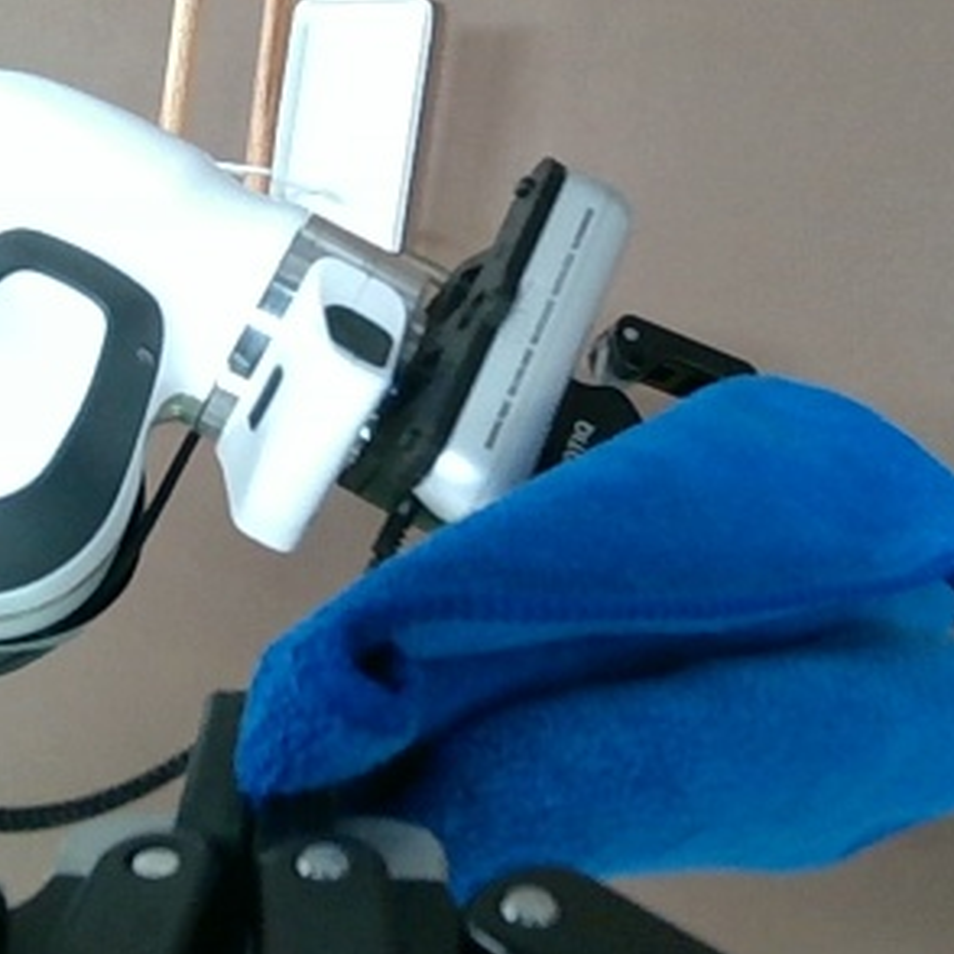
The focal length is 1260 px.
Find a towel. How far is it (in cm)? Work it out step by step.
Position in the image: (683, 657)
Opposite edges: (532, 481), (738, 867)
Size in pixels = sqrt((738 - 532)**2 + (867 - 481)**2) = 438 px
Physical size ~ 5.7 cm
Depth = focal length * physical size / size in pixels = 1260 * 5.7 / 438 = 16.4 cm
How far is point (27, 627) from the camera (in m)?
0.353
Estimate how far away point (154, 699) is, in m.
0.866
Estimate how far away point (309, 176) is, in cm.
80.2
